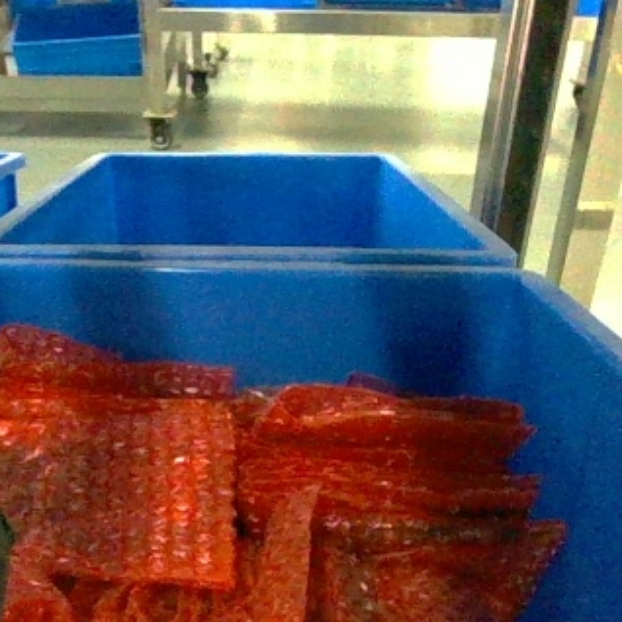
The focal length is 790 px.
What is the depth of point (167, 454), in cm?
37.5
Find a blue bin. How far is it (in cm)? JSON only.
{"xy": [153, 206], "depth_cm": 92.1}
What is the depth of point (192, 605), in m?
0.306
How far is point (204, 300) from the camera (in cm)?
47.5
